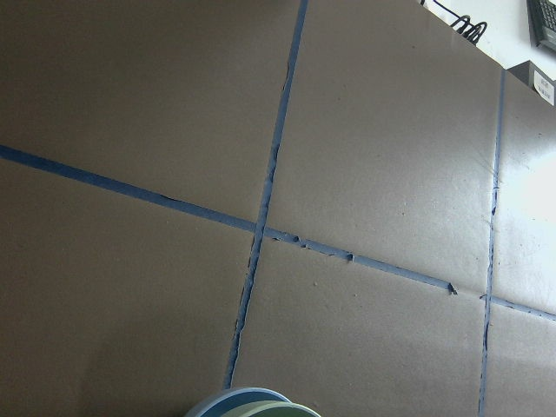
the spot at 419,228 distance from the spot at 551,396 (metres): 0.400
sensor-to-spot at 3,258 distance (metres): 0.305
Euclidean distance the spot at 56,376 to the spot at 3,258 (metres): 0.099
the spot at 551,396 vs the spot at 419,228 nearer camera: spot at 419,228
estimated 3D distance, the spot at 493,114 to the spot at 377,147 (metres): 0.282
the spot at 377,147 z distance from camera (metres): 0.523
distance from camera to the spot at 50,321 (metres): 0.316
closer one (the spot at 56,376, the spot at 493,114): spot at 56,376
